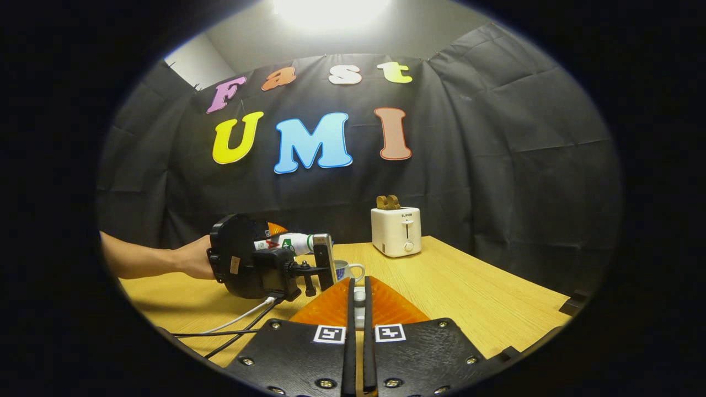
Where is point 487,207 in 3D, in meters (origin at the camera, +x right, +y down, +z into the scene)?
(0.501, 0.018, 0.527)

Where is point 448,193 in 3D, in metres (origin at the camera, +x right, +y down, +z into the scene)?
(0.403, -0.047, 0.681)

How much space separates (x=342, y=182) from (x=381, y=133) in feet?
1.04

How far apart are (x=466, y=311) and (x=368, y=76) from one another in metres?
1.19

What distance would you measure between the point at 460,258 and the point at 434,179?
44.5 cm

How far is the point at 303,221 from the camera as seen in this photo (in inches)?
29.30

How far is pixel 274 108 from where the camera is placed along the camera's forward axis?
29.18 inches

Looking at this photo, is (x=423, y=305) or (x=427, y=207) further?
(x=427, y=207)

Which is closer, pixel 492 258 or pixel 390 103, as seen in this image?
pixel 492 258

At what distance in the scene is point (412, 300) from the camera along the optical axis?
0.809 ft

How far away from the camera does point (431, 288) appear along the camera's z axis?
28.0 centimetres

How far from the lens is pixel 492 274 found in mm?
257

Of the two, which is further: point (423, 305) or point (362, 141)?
point (362, 141)

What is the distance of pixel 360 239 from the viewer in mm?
750

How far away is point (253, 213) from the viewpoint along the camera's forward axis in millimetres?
733

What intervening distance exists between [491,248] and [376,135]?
0.73 m

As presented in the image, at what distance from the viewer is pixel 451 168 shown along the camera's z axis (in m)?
0.67

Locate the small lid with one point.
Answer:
(359, 296)
